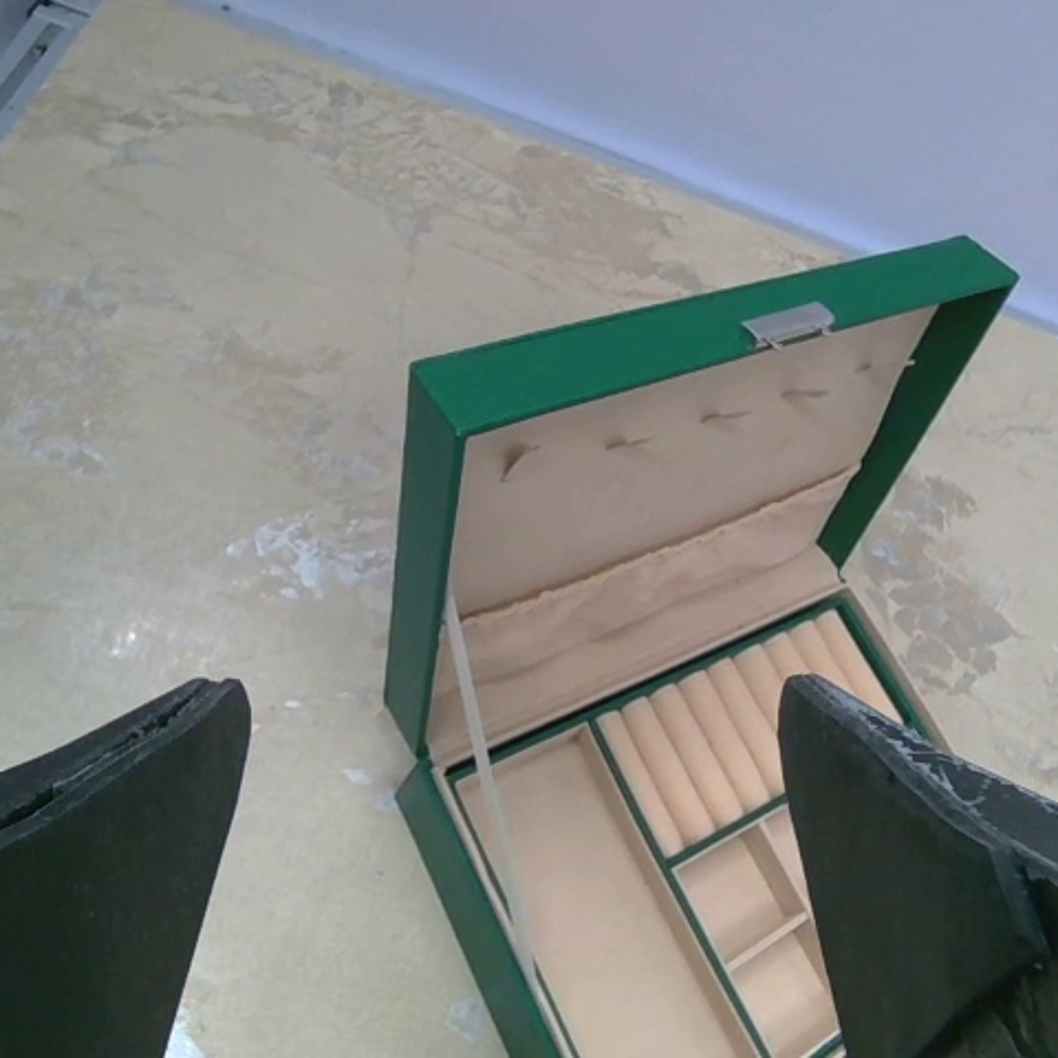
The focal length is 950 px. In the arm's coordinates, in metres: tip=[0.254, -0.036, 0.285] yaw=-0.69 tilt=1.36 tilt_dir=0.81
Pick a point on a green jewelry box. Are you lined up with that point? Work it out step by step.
Green jewelry box: at (657, 450)
Spot straight below the gripper: (337, 930)
Offset right in the image ≈ 0.076 m
Offset up in the image ≈ 0.135 m
Image right, in the arm's axes = (cos(yaw), sin(yaw)) = (cos(-0.69), sin(-0.69)) = (0.771, -0.637)
Image up, in the arm's axes = (-sin(yaw), cos(yaw)) = (0.637, 0.771)
Move = offset right × image right + offset up × image up = 0.076 × (0.771, -0.637) + 0.135 × (0.637, 0.771) = (0.145, 0.056) m
Goal = tip + move = (0.254, -0.036) + (0.145, 0.056) = (0.399, 0.020) m
Length of the move = √(0.145² + 0.056²) = 0.155 m
Lined up (within 0.02 m)? 0.155 ≥ 0.02, so no
